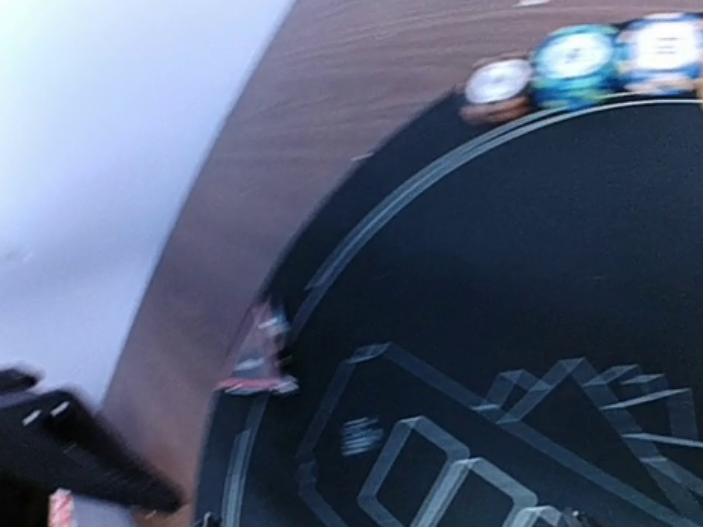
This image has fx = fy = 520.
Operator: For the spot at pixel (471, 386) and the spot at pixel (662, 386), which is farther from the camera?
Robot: the spot at pixel (471, 386)
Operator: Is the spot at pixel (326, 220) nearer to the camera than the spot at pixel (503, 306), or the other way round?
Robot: the spot at pixel (503, 306)
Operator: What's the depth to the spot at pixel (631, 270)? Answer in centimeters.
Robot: 16.8 centimeters
